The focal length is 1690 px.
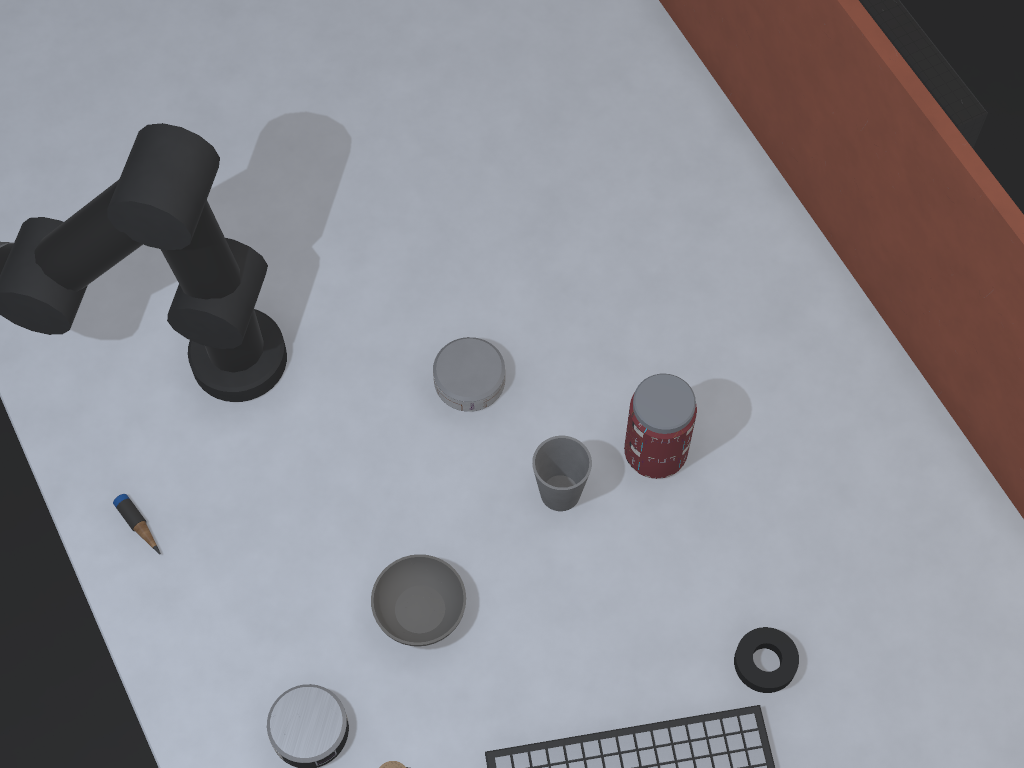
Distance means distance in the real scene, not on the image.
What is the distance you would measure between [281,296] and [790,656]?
0.745 metres

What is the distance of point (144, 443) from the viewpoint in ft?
6.500

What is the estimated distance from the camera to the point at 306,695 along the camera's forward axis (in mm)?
1810

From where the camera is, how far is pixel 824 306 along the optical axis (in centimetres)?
206.0

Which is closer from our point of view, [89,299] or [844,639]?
[844,639]

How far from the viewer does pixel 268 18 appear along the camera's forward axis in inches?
88.92

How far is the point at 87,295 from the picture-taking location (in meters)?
2.070

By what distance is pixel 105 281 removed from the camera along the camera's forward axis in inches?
81.85

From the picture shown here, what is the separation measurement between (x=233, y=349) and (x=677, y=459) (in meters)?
0.521

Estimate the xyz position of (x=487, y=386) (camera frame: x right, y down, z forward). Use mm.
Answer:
(-29, 3, 1974)

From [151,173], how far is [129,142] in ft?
1.776

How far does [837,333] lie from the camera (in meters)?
2.043

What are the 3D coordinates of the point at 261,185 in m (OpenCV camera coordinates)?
(-0.317, -0.251, 2.141)

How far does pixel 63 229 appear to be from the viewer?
5.722ft

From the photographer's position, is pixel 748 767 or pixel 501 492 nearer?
pixel 748 767

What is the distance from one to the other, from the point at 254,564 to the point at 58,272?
39.9 cm
